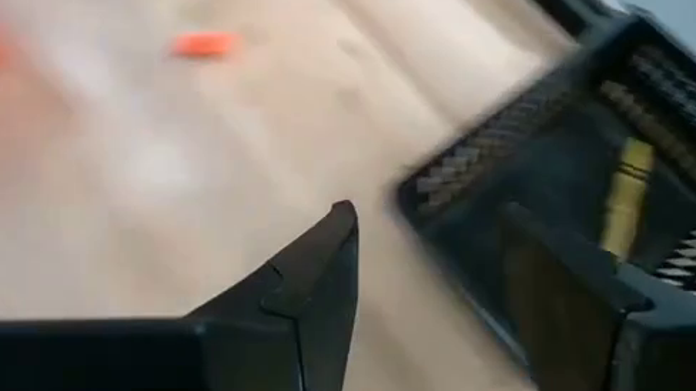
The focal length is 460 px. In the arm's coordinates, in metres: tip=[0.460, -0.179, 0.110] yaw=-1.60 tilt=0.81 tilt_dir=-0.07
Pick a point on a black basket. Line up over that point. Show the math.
Black basket: at (611, 173)
Going straight down, the gripper lands at: (403, 289)
Gap right in the image ≈ 0.108 m
Gap up in the image ≈ 0.059 m
Image right, in the arm's axes = (cos(yaw), sin(yaw)) = (cos(-1.60), sin(-1.60)) = (-0.029, -1.000)
Image up, in the arm's axes = (-sin(yaw), cos(yaw)) = (1.000, -0.029)
Move = gap right × image right + gap up × image up = 0.108 × (-0.029, -1.000) + 0.059 × (1.000, -0.029) = (0.056, -0.110) m
Target = tip + move = (0.460, -0.179) + (0.056, -0.110) = (0.516, -0.289) m
Length of the move = √(0.056² + (-0.110)²) = 0.123 m
Lined up before moving (within 0.02 m)? 0.123 ≥ 0.02, so no
